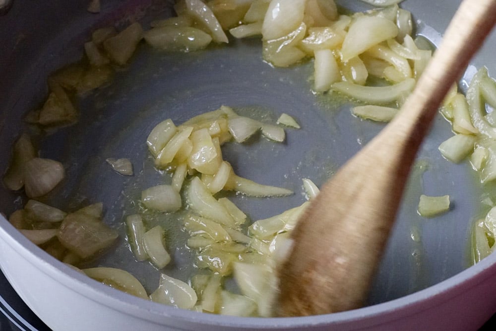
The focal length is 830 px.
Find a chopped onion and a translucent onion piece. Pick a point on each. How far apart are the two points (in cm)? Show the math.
Chopped onion: at (177, 38), depth ≈ 41.5 cm
Translucent onion piece: at (375, 91), depth ≈ 39.1 cm
Offset across the image ≈ 9.9 cm
Depth offset = 41.5 − 39.1 = 2.4 cm
Total distance = √(offset across the image² + depth offset²) = √(9.9² + 2.4²) = 10.2 cm
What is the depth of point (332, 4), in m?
0.423
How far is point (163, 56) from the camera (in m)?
0.413
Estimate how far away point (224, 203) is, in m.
0.353
